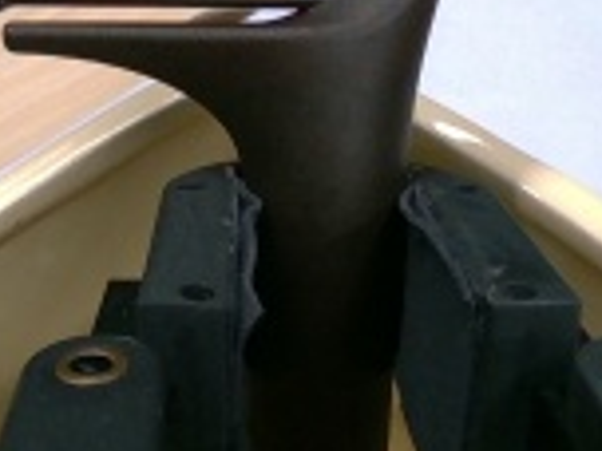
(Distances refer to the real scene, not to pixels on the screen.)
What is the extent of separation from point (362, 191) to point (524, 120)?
0.676 feet

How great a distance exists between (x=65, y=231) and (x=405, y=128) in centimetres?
4.9

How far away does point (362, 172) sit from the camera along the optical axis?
0.323 ft

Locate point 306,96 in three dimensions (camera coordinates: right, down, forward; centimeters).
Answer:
(0.1, -1.4, 9.6)

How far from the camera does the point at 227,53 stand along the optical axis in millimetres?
95

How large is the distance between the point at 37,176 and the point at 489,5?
0.260m

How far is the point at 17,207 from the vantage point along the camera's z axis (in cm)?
11.0

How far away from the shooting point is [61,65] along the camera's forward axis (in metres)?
0.323

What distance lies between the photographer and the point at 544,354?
8.0 centimetres

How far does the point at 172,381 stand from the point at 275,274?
0.081 ft

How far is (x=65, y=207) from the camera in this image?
0.379 ft

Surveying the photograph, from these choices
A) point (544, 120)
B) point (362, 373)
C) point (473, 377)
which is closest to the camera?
point (473, 377)

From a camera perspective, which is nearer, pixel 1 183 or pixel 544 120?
pixel 1 183

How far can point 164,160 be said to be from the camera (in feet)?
0.418

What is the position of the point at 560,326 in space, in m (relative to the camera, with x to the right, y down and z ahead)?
(0.024, 0.009, 0.079)

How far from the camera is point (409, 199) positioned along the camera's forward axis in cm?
10.2

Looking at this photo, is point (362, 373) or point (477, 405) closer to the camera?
point (477, 405)

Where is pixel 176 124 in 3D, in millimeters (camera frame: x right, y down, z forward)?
(-18, -15, 125)

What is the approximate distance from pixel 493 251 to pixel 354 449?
32mm

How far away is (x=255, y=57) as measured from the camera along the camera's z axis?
95 millimetres

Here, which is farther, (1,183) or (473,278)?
(1,183)

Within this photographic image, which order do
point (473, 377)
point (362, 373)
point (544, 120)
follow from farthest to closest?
point (544, 120), point (362, 373), point (473, 377)

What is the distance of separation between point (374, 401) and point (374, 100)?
1.44 inches
